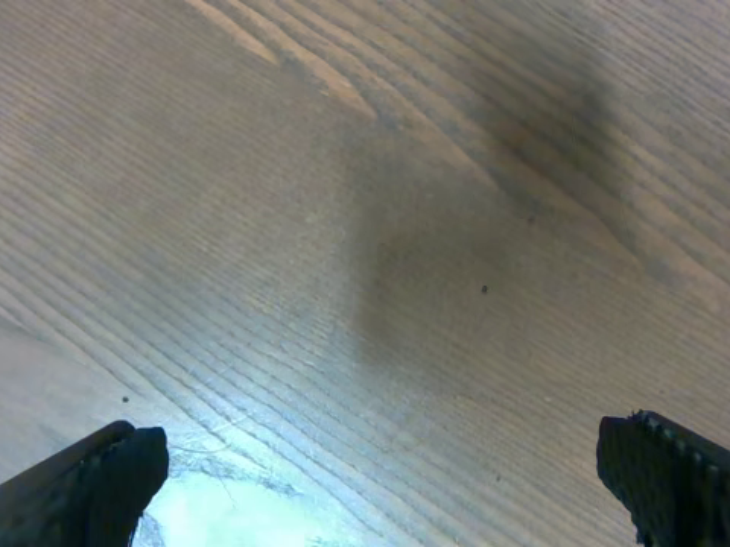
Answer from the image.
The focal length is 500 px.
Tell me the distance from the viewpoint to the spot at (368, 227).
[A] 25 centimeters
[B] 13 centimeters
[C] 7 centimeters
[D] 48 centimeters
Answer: A
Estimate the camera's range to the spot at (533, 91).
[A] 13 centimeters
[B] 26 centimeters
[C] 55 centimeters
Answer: B
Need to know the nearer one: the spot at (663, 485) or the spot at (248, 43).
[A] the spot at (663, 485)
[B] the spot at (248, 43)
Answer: A
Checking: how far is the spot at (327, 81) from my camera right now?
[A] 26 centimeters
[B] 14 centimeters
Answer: A
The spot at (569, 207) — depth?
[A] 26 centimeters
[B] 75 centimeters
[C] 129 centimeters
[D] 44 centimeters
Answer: A
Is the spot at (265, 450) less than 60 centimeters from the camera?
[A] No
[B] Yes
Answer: B
